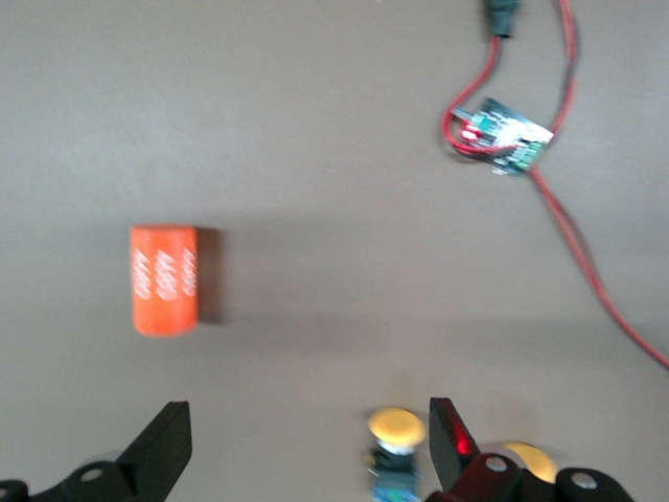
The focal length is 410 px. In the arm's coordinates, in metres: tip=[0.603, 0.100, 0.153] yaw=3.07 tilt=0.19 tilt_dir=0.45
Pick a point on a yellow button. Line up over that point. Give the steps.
Yellow button: pixel (398, 428)
Spot straight below the gripper: (357, 298)
Offset right in the image ≈ 0.033 m
Offset up in the image ≈ -0.096 m
Image right, in the arm's axes = (cos(yaw), sin(yaw)) = (cos(3.07), sin(3.07)) = (-0.997, 0.072)
Image up, in the arm's axes = (-sin(yaw), cos(yaw)) = (-0.072, -0.997)
Move = offset right × image right + offset up × image up = 0.033 × (-0.997, 0.072) + (-0.096) × (-0.072, -0.997) = (-0.026, 0.098) m
New position = tip + move = (0.603, 0.100) + (-0.026, 0.098) = (0.577, 0.198) m
Distance to move = √((-0.026)² + 0.098²) = 0.101 m
Lined up before moving (within 0.02 m)? 0.101 ≥ 0.02, so no
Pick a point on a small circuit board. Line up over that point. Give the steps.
Small circuit board: pixel (496, 126)
Spot straight below the gripper: (357, 298)
Offset right in the image ≈ 0.097 m
Offset up in the image ≈ 0.126 m
Image right, in the arm's axes = (cos(yaw), sin(yaw)) = (cos(3.07), sin(3.07)) = (-0.997, 0.072)
Image up, in the arm's axes = (-sin(yaw), cos(yaw)) = (-0.072, -0.997)
Move = offset right × image right + offset up × image up = 0.097 × (-0.997, 0.072) + 0.126 × (-0.072, -0.997) = (-0.106, -0.119) m
New position = tip + move = (0.603, 0.100) + (-0.106, -0.119) = (0.497, -0.019) m
Distance to move = √((-0.106)² + (-0.119)²) = 0.159 m
Lined up before moving (within 0.02 m)? 0.159 ≥ 0.02, so no
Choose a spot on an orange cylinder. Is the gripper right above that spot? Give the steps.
Orange cylinder: pixel (163, 250)
Spot straight below the gripper: (357, 298)
Offset right in the image ≈ -0.137 m
Offset up in the image ≈ 0.044 m
Image right, in the arm's axes = (cos(yaw), sin(yaw)) = (cos(3.07), sin(3.07)) = (-0.997, 0.072)
Image up, in the arm's axes = (-sin(yaw), cos(yaw)) = (-0.072, -0.997)
Move = offset right × image right + offset up × image up = -0.137 × (-0.997, 0.072) + 0.044 × (-0.072, -0.997) = (0.133, -0.054) m
New position = tip + move = (0.603, 0.100) + (0.133, -0.054) = (0.736, 0.046) m
Distance to move = √(0.133² + (-0.054)²) = 0.144 m
Lined up (within 0.02 m)? 0.144 ≥ 0.02, so no
